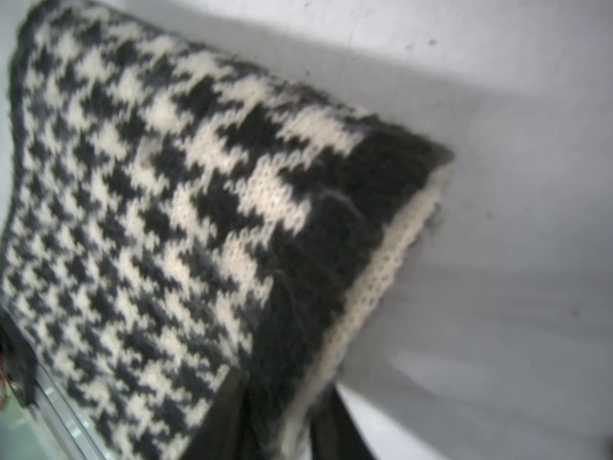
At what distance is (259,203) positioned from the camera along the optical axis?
0.071 metres

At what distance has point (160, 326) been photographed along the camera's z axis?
0.362 ft

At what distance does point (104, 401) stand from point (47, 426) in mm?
237

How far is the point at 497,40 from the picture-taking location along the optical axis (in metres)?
0.079

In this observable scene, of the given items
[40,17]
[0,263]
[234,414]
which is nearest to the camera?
[234,414]

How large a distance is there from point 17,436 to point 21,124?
0.426 meters

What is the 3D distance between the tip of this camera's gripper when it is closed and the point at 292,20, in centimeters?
12.4

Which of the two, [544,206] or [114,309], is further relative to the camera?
[114,309]

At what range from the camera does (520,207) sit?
0.268ft

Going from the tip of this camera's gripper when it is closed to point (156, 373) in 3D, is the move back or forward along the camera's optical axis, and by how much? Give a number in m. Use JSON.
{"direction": "forward", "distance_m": 0.024}

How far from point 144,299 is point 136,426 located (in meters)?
0.079

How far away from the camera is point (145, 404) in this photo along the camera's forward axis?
0.416 ft

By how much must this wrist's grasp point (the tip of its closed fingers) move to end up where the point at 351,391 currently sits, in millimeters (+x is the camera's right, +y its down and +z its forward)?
(27, 13, 16)

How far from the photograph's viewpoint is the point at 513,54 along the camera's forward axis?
0.256 feet

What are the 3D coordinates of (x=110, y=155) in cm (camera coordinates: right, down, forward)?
(-7.9, -2.8, 9.6)

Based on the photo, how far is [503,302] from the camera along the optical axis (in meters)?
0.087

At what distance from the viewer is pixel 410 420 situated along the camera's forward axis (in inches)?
4.04

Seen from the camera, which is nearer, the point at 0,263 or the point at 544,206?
the point at 544,206

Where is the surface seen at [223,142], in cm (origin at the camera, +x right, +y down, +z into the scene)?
(-2.5, -2.5, 7.6)

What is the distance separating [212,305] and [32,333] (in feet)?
0.608

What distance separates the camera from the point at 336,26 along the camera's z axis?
0.301 ft

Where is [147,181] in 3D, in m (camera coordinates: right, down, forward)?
(-0.058, -0.016, 0.088)

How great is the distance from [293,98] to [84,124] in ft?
0.314

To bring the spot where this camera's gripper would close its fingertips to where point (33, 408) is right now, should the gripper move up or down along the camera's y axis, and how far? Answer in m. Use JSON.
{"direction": "down", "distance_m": 0.146}

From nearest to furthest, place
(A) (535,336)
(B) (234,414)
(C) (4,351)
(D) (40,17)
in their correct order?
(B) (234,414) → (A) (535,336) → (D) (40,17) → (C) (4,351)

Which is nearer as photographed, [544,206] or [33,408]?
[544,206]

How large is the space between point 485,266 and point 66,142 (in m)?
0.177
